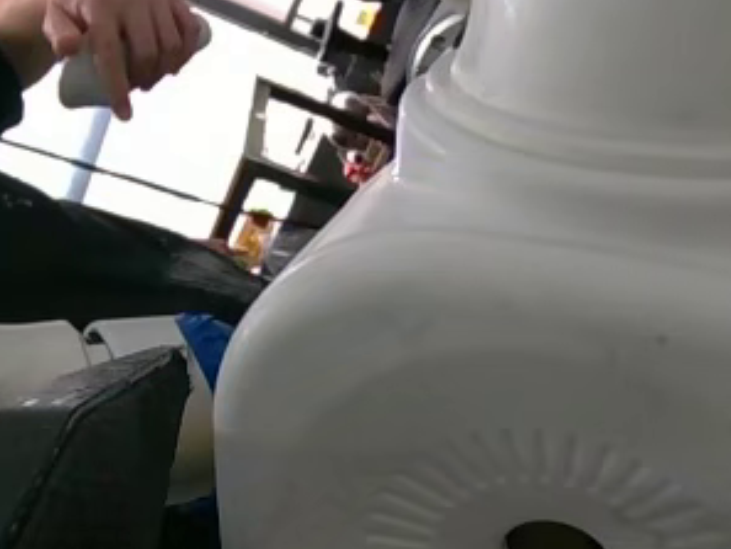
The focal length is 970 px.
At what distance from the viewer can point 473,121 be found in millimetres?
70

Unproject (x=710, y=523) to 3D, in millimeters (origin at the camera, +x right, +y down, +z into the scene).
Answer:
(25, 18, 68)

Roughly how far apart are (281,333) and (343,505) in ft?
0.054

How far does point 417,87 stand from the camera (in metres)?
0.079

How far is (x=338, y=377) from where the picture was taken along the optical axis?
0.071m

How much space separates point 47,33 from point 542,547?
706 millimetres

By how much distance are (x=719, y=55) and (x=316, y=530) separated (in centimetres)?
4.9

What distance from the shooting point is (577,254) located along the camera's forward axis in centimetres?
6.5

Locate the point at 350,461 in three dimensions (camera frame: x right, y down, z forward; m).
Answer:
(-0.001, 0.015, 0.075)

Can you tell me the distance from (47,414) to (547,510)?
41 millimetres

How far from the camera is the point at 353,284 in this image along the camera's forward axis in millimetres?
70

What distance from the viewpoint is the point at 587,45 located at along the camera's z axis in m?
0.065

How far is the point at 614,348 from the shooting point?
2.50 inches

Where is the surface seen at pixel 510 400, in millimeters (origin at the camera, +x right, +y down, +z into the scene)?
(11, 9, 69)

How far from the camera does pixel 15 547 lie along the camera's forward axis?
6.8 cm

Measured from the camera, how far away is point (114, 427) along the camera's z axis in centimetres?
8.7

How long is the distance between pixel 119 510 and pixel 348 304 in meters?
0.033
